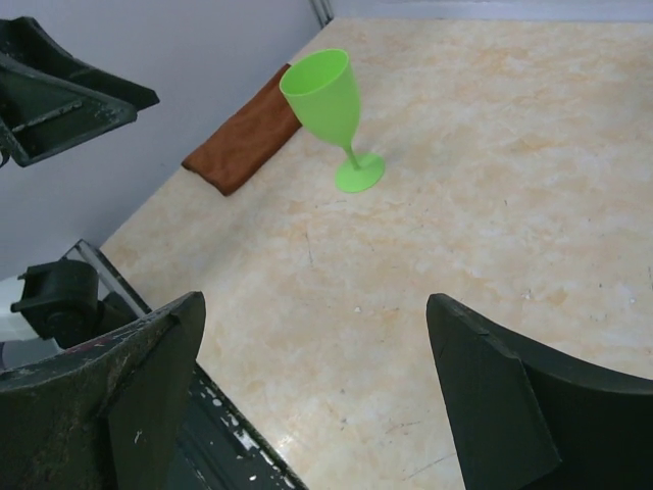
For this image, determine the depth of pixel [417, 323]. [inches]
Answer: 16.1
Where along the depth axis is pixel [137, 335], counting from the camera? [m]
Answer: 0.100
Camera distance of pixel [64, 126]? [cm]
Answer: 28.5
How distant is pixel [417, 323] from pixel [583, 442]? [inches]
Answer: 13.9
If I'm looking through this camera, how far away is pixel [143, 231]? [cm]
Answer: 69.8
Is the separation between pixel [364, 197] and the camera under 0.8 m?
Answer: yes
